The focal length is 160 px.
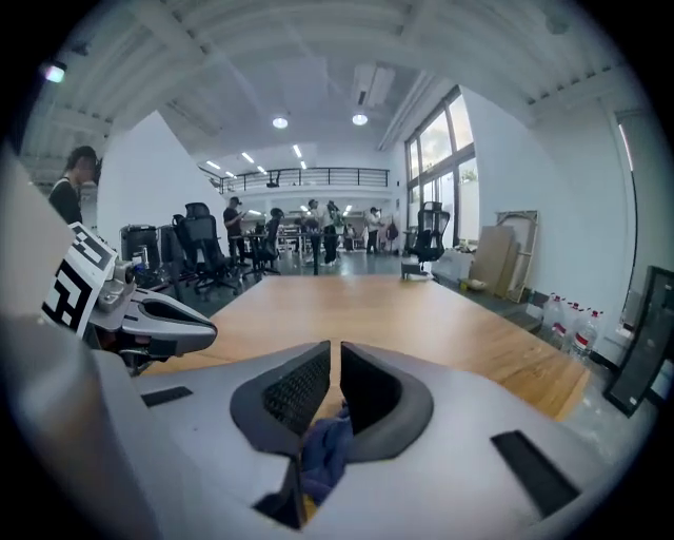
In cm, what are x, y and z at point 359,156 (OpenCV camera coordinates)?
(92.6, -437.8, 559.9)

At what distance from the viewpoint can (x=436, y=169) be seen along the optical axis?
3.396 meters

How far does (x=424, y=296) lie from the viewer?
0.633 metres

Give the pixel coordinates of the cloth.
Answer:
(325, 448)

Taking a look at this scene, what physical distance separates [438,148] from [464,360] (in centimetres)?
507.2

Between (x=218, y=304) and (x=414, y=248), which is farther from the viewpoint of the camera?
(x=414, y=248)

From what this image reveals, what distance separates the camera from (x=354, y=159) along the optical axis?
5631 mm

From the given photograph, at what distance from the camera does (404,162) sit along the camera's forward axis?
16.256 ft

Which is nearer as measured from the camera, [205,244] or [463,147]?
[205,244]

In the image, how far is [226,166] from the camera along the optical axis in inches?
199.09

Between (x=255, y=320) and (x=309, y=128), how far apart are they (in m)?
6.542

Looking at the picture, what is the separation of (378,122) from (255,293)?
22.124ft

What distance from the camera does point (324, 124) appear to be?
452.2 cm

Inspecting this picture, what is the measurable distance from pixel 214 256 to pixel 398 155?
6.409 meters

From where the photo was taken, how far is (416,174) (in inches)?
177.07

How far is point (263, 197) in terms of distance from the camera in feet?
18.361

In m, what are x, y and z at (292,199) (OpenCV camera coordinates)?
(-1.702, -2.554, 5.753)

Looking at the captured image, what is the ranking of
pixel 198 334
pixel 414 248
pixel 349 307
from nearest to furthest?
1. pixel 198 334
2. pixel 349 307
3. pixel 414 248
